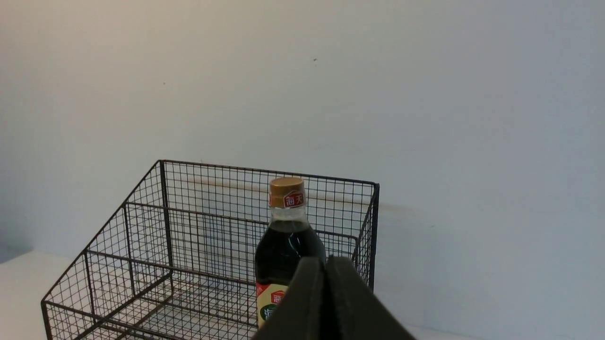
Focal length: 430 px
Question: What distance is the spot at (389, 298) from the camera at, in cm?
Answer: roughly 67.9 cm

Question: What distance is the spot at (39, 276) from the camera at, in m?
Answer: roughly 0.849 m

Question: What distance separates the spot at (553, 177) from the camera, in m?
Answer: roughly 0.544 m

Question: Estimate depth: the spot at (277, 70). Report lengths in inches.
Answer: roughly 24.6 in

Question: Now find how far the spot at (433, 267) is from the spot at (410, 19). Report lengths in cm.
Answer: roughly 35.0 cm

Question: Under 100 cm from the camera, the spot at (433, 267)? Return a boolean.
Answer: true

